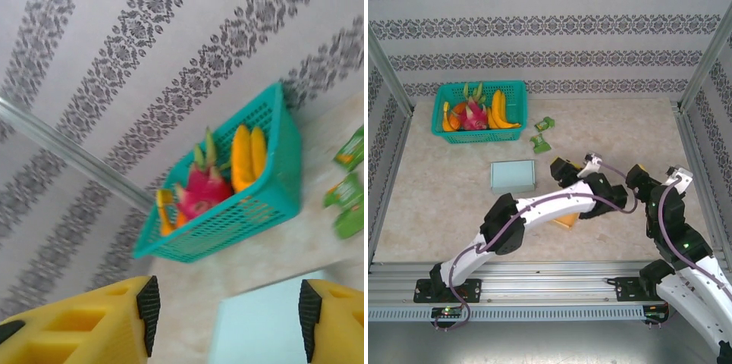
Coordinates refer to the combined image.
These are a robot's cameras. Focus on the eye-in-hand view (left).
Question: what sideways move puts the gripper in line with the green packets at (x=359, y=206) (inches)?
Answer: 5.9 inches to the right

Question: How far should the end effector advance along its axis to be level with the green packets at (x=359, y=206) (inches)?
Answer: 9.0 inches

